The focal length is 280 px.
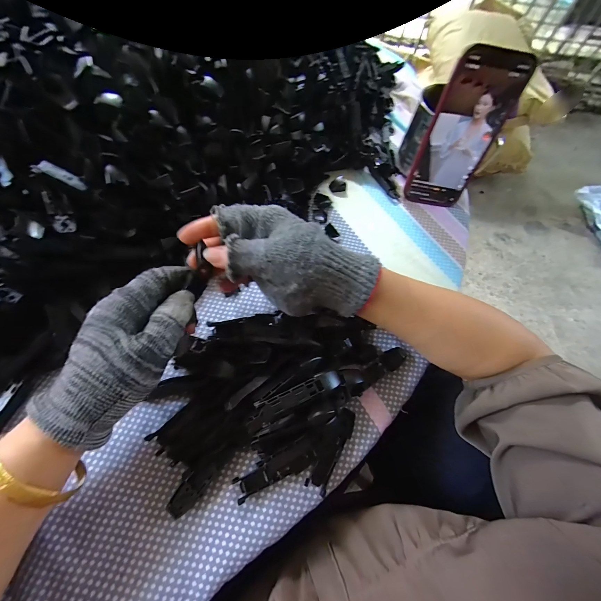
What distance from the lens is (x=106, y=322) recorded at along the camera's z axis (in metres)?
0.17

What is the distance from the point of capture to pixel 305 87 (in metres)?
0.35

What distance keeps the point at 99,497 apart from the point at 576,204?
7.734ft

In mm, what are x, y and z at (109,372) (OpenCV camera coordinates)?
(-113, 42, 162)

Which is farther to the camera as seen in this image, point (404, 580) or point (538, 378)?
point (538, 378)

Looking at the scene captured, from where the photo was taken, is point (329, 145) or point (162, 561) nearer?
point (162, 561)

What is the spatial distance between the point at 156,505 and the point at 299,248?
0.23 meters

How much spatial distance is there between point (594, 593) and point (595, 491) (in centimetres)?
5.6

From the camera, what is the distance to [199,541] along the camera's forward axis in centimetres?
20.8

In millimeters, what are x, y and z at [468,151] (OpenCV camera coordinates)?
(203, -181, 333)

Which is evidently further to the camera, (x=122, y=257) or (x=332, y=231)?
(x=332, y=231)

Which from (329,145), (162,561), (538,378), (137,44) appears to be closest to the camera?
(162,561)

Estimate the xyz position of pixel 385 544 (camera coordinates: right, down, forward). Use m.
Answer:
(0.071, 0.203, 0.229)

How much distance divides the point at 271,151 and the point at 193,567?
394 mm

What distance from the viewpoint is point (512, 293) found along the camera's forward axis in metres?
1.31

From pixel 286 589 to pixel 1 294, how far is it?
33.9cm

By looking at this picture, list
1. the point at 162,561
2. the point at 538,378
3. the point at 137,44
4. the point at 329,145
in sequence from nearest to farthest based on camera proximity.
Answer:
the point at 162,561
the point at 538,378
the point at 137,44
the point at 329,145

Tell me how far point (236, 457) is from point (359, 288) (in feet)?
0.58

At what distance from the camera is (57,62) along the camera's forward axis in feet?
0.78

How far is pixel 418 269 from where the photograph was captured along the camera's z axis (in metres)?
0.33

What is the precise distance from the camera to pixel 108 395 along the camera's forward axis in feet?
0.53

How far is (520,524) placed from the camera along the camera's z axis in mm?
169

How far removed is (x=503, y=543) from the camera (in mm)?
169
